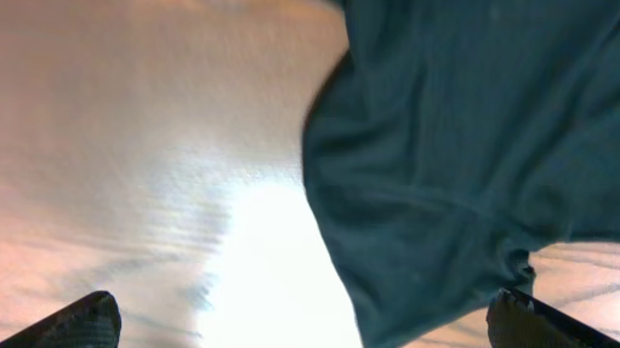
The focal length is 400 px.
### is the black garment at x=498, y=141 more right than the gripper fingers
Answer yes or no.
yes

